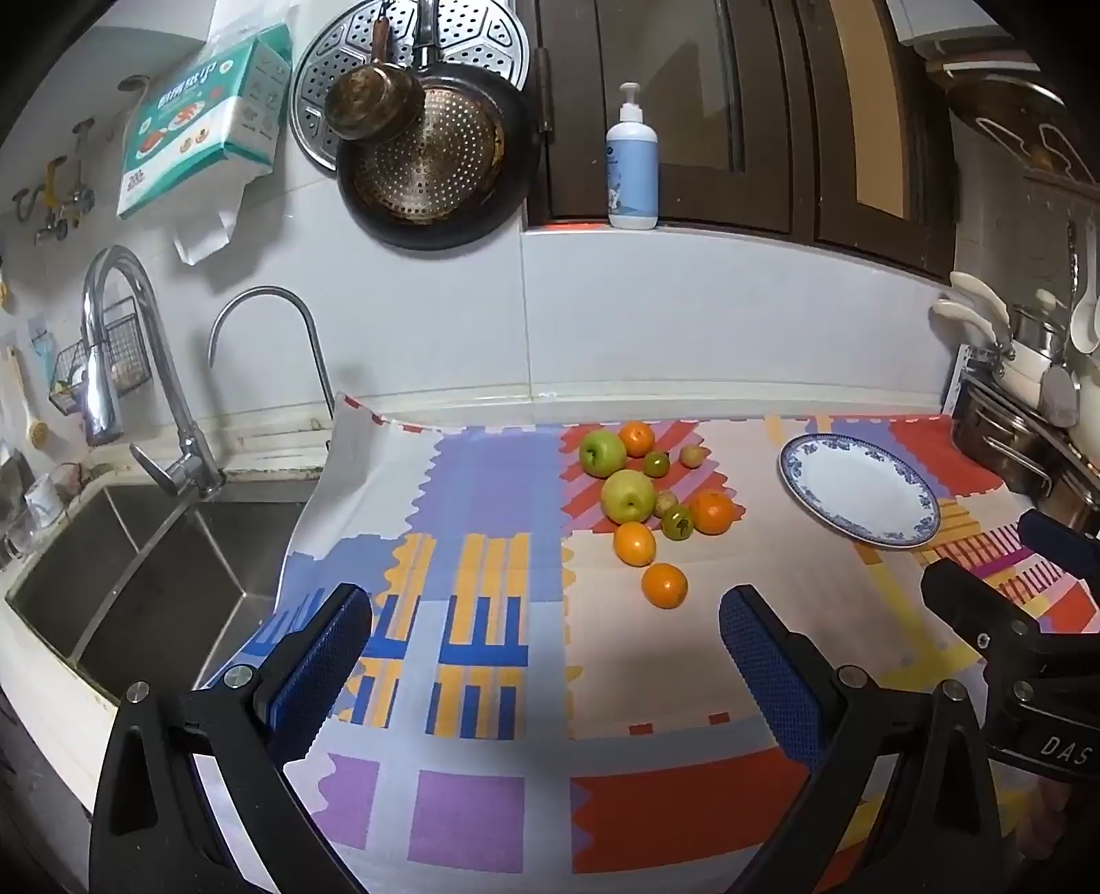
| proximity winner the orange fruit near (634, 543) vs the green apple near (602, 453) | orange fruit |
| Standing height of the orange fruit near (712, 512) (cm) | 3 |
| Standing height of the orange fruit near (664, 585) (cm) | 3 |
